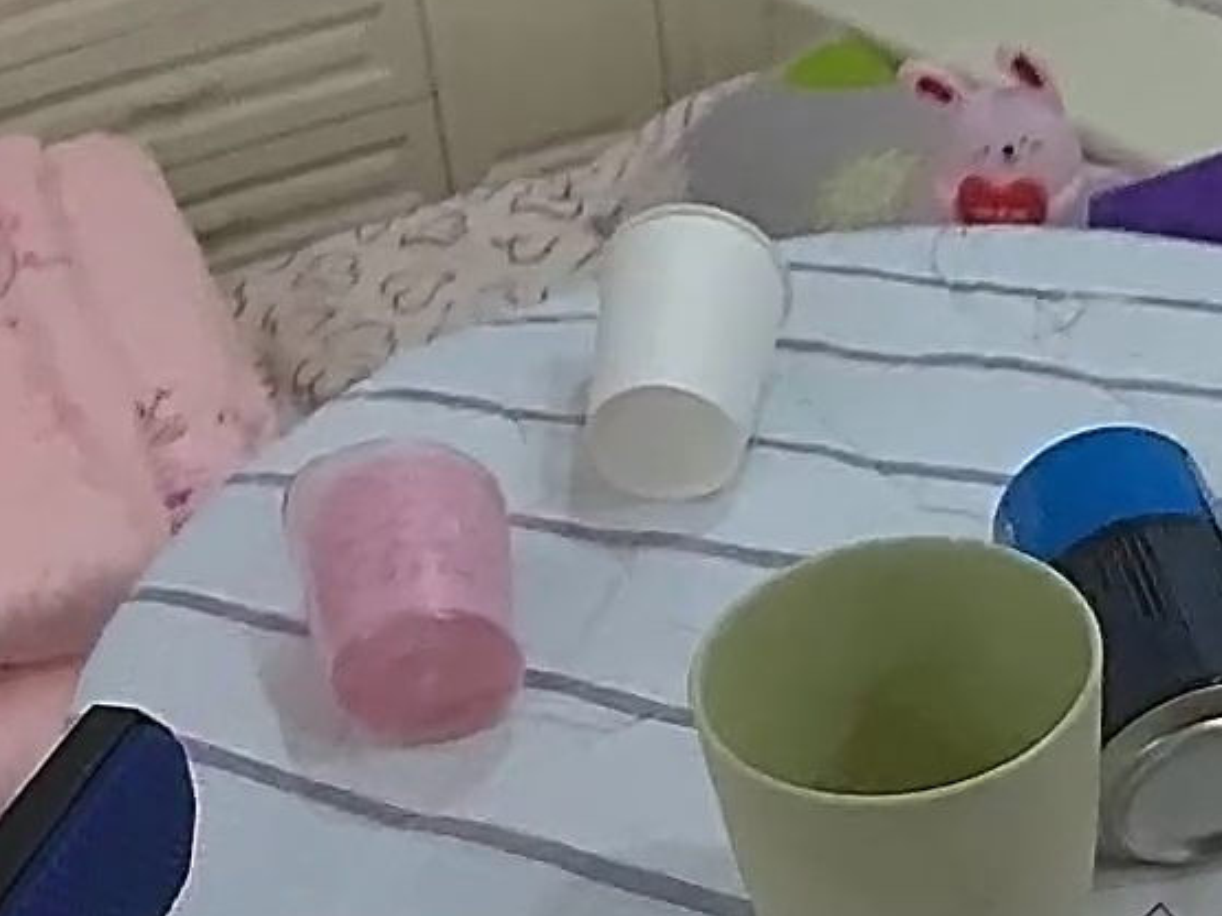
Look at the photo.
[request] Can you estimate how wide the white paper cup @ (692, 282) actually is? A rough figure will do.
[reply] Just about 58mm.
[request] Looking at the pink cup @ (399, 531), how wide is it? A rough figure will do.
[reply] Somewhere near 58mm.
